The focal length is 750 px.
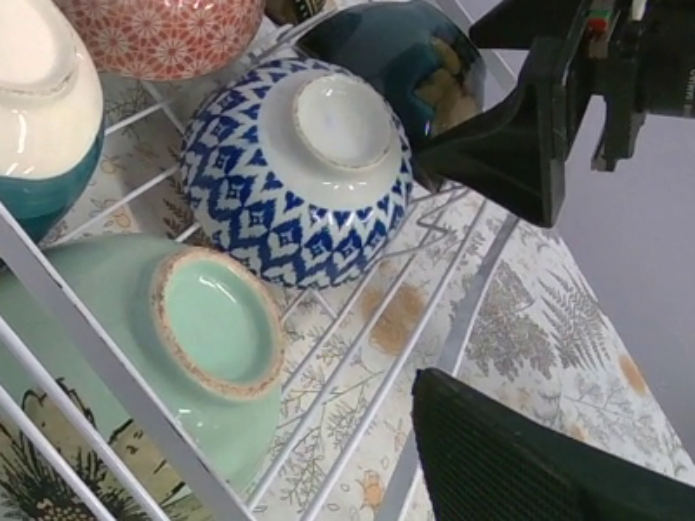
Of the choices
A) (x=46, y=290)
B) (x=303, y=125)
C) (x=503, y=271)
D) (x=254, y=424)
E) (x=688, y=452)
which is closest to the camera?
(x=46, y=290)

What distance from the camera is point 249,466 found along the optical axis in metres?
0.238

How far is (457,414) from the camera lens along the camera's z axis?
12.6cm

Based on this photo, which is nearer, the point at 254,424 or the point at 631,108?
the point at 254,424

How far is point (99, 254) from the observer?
23.2cm

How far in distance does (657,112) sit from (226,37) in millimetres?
190

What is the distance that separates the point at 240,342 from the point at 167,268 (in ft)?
0.112

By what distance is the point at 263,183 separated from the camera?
322 millimetres

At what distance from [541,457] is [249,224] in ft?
0.793

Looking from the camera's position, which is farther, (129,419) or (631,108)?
(631,108)

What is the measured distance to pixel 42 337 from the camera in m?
0.208

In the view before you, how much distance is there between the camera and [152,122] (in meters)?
0.398

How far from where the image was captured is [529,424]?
0.115m

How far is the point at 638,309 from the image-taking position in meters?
0.837

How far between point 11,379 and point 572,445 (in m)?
0.164

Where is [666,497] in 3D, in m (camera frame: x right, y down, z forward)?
(0.034, 0.026, 0.088)

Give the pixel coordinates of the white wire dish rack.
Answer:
(37, 294)

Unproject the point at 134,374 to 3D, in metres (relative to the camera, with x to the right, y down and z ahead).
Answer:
(-0.047, 0.025, 0.161)
